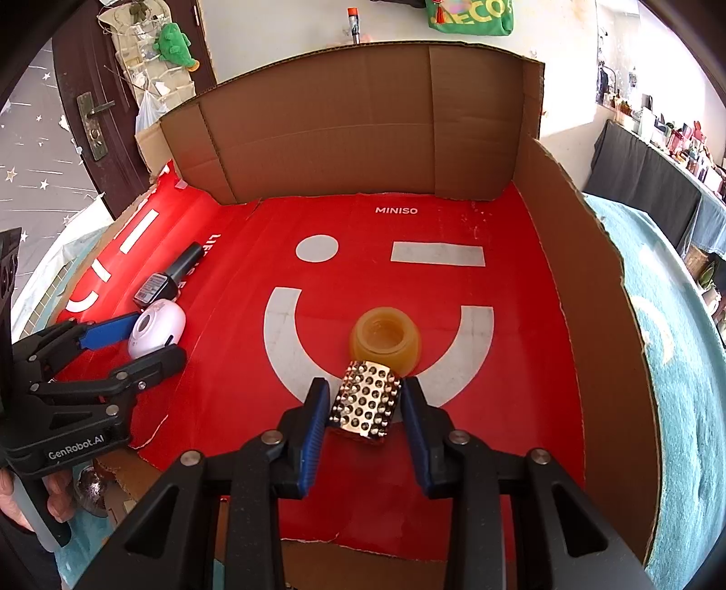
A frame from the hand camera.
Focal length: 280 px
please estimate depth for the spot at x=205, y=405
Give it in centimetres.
About 13.4 centimetres.
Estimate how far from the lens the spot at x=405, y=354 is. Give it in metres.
About 0.124 metres.
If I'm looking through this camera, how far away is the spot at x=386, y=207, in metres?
About 0.224 metres.
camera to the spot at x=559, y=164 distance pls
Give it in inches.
About 4.2 inches.
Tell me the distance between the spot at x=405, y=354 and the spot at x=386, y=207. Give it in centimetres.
About 14.9 centimetres.
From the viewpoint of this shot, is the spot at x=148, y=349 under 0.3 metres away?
Yes.
